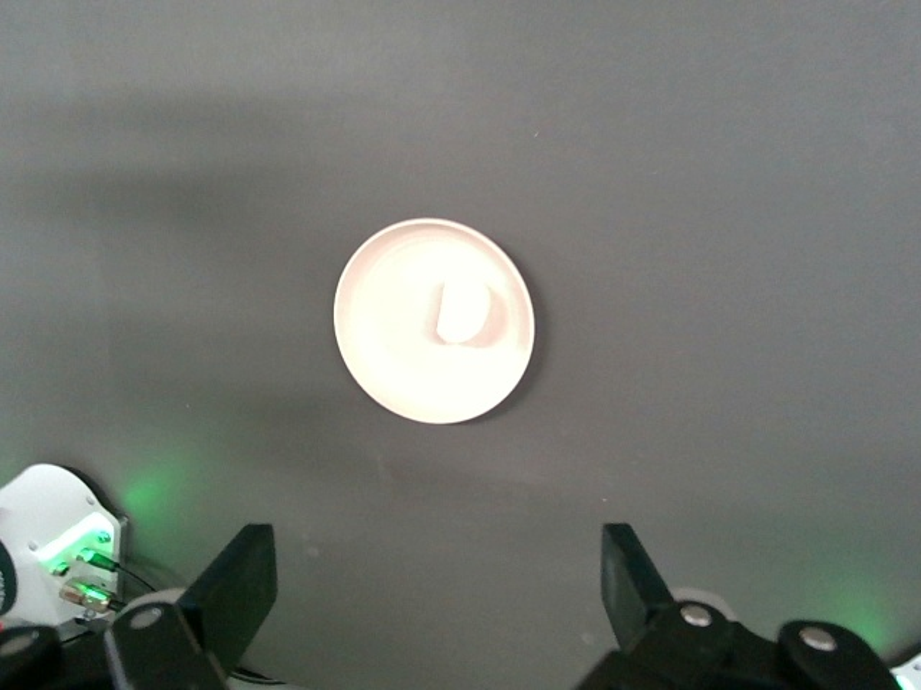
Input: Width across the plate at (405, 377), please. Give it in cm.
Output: 19.3 cm.
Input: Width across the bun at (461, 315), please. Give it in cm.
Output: 4.5 cm.
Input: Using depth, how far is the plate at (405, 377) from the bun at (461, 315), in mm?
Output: 100 mm.
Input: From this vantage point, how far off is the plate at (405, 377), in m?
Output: 0.555 m.
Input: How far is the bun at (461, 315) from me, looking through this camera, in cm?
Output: 49.6 cm.
